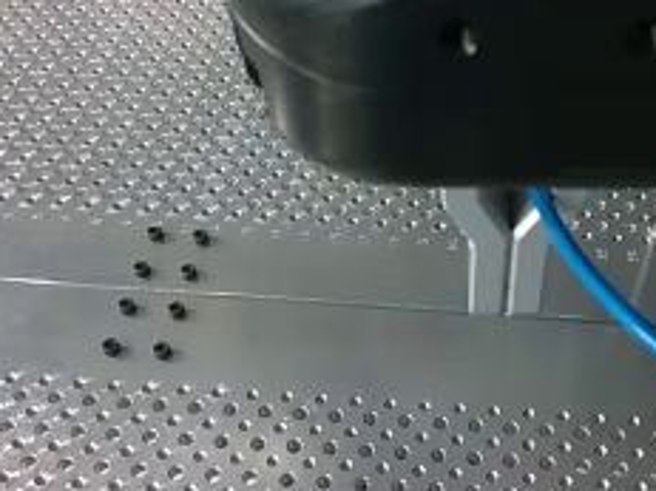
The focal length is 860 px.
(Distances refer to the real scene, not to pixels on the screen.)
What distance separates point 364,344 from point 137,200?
20.2 centimetres

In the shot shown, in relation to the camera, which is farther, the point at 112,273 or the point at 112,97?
the point at 112,97

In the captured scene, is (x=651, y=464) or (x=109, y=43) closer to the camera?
(x=651, y=464)

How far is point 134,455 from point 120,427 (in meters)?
0.021

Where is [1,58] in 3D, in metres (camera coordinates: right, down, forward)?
(-0.257, -0.149, 0.733)

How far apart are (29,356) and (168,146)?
18.8cm

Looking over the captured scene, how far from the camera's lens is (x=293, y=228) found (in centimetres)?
59.1

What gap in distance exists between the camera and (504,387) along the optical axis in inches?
19.51

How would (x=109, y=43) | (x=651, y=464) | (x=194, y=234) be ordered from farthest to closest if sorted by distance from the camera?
(x=109, y=43)
(x=194, y=234)
(x=651, y=464)

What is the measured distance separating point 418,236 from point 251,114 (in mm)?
178

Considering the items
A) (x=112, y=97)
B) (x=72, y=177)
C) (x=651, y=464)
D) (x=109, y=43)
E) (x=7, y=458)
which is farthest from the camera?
(x=109, y=43)

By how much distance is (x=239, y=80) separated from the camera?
697mm

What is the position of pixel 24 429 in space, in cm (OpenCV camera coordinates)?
(-16.6, 10.2, 50.6)

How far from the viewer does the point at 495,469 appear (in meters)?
0.463

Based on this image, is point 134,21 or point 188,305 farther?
point 134,21

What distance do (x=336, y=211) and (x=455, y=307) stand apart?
0.115 metres

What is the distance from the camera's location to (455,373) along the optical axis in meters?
0.505

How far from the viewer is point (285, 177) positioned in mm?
623

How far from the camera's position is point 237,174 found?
0.628 meters

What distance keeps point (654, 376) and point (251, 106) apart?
1.191 feet

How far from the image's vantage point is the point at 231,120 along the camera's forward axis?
667 mm

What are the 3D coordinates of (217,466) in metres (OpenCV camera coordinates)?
(-0.059, 0.120, 0.480)

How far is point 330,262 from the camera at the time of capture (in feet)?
1.866
